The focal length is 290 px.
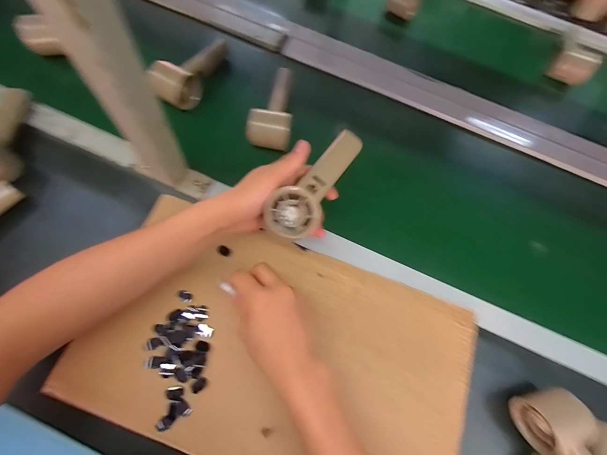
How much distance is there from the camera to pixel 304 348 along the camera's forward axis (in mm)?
304

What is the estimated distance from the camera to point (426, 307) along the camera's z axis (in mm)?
382

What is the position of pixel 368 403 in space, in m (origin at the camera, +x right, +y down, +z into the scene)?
(0.078, 0.212, 0.350)

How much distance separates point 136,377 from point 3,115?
425 mm

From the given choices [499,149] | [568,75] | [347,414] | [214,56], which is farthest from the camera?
[499,149]

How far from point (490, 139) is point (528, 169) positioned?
110mm

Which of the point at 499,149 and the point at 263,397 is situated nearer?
the point at 263,397

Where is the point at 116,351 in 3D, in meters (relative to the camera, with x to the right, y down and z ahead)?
(-0.223, 0.148, 0.348)

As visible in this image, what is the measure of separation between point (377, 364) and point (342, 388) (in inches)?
2.08

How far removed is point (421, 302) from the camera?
15.09 inches

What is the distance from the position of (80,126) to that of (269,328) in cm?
42.9

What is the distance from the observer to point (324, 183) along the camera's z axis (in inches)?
13.65

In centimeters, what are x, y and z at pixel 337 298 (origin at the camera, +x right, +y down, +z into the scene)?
(4.6, 9.6, 39.1)

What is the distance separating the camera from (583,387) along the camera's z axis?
367 mm

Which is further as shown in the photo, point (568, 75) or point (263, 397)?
point (568, 75)

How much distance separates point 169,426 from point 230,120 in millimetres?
488

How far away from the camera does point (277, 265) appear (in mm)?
397

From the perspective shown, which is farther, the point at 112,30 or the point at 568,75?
the point at 568,75

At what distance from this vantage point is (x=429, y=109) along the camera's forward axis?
2.341 ft

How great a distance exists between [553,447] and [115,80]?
0.583 metres

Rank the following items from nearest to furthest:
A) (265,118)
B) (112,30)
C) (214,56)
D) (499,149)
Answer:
1. (112,30)
2. (265,118)
3. (214,56)
4. (499,149)

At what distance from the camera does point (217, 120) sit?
54.0 cm

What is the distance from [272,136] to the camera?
456mm
